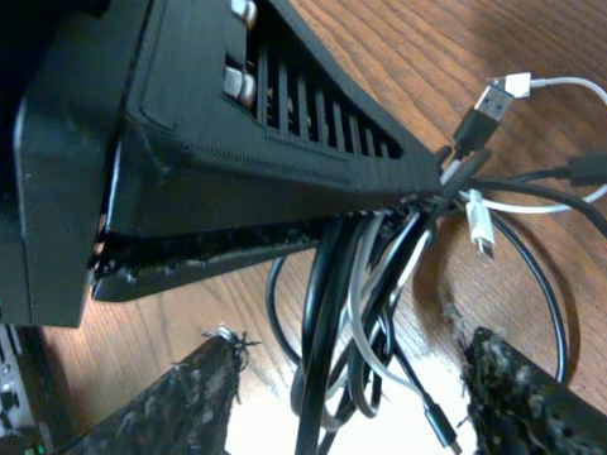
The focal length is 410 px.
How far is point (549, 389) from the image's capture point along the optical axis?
6.3 cm

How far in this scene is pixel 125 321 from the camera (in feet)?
1.25

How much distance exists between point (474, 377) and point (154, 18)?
8.2cm

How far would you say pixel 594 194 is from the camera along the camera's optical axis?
0.20 metres

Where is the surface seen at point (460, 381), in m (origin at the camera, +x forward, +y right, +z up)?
(0.082, 0.033, -0.032)

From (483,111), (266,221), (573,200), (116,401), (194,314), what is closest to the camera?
(266,221)

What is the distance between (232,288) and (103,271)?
252mm

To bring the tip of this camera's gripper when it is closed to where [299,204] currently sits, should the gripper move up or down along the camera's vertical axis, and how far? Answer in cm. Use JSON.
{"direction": "up", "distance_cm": 3.8}

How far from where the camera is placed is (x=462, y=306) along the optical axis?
23.0 centimetres

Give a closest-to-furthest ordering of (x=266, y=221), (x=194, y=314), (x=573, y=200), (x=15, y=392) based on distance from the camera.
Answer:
(x=266, y=221) < (x=573, y=200) < (x=194, y=314) < (x=15, y=392)

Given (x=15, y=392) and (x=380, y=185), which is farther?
(x=15, y=392)

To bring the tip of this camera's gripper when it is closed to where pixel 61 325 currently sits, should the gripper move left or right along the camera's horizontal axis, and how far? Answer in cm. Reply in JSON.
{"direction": "left", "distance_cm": 5.5}

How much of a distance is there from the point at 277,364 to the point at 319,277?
0.21 meters

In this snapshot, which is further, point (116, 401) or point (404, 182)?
point (116, 401)

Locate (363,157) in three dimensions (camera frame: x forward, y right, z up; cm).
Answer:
(8.3, 1.2, 1.4)

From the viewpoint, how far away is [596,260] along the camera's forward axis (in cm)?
19.8

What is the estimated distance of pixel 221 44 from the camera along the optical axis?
6.2 cm

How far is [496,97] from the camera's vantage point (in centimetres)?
17.3

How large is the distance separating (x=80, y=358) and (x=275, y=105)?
41.4 centimetres

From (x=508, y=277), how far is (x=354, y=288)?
0.16m

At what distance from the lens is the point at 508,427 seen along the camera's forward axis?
0.06 metres

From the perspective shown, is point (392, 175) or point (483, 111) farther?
point (483, 111)

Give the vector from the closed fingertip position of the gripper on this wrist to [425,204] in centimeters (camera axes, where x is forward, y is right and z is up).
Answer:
(0.6, 2.2, 4.0)

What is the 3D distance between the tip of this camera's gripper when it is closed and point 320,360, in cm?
0.8

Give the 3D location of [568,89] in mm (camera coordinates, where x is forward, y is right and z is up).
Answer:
(220, 152, 79)

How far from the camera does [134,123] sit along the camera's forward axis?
1.80 inches

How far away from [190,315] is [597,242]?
0.29 m
